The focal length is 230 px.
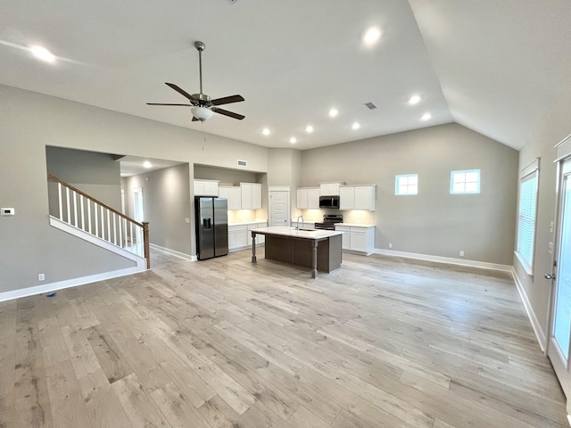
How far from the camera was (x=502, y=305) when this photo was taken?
3.51 metres

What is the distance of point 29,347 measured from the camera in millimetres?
2561

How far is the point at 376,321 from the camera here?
306 cm

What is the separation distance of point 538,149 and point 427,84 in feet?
5.85

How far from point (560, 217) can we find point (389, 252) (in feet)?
15.8

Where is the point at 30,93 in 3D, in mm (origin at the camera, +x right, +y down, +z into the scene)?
(-4331, -2055, 3941)

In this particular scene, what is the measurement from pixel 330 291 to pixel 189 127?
524 cm

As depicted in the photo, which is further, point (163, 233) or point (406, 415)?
point (163, 233)

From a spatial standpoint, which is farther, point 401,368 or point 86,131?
point 86,131

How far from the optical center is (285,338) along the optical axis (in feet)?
8.86

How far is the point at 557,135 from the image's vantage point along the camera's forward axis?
2354mm

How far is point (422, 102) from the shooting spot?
14.9ft

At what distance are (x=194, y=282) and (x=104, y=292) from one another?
1.46 m

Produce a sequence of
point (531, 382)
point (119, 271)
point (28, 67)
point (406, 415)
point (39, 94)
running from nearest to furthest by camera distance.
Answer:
point (406, 415), point (531, 382), point (28, 67), point (39, 94), point (119, 271)

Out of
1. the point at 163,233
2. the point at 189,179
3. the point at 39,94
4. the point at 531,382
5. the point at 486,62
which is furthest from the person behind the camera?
the point at 163,233

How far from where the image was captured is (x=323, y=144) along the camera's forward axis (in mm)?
7906

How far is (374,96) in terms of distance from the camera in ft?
13.9

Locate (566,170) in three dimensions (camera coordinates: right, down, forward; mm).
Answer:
(2499, -385, 2064)

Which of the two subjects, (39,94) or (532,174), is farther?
(39,94)

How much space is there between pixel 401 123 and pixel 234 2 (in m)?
4.87

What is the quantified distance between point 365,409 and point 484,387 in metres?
1.10

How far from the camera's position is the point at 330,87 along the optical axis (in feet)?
12.8

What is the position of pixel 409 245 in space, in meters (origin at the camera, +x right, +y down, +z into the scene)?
(3.46, 0.88, 6.45)
